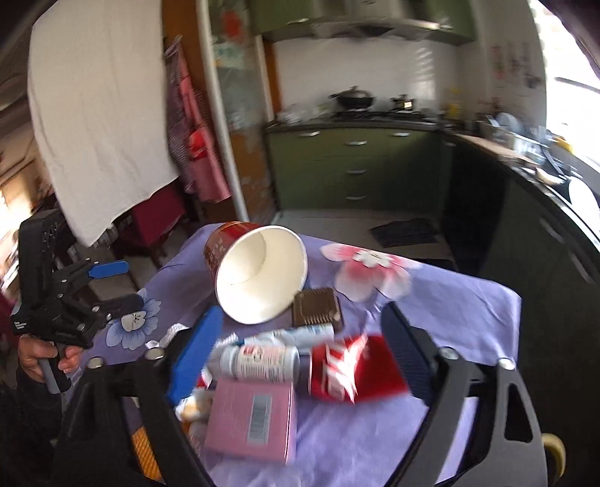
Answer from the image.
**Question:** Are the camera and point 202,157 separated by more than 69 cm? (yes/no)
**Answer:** Yes.

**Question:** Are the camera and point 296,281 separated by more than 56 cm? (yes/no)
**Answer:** No.

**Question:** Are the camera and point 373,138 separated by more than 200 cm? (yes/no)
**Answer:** No.

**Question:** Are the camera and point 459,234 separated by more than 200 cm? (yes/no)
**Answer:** No.

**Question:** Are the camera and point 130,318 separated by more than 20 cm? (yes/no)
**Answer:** Yes.

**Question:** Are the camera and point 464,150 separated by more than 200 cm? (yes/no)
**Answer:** No.

